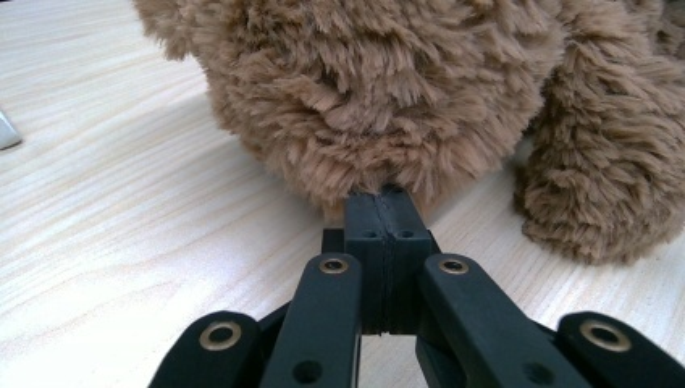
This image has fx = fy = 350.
Q: Along the viewing direction, how far away is the surface at (467, 50)?
A: 91 millimetres
Q: Depth to the surface at (228, 177), please.
A: 169 millimetres
Q: Which is at a greater distance from the camera, the surface at (26, 91) or the surface at (186, 274)?
A: the surface at (26, 91)
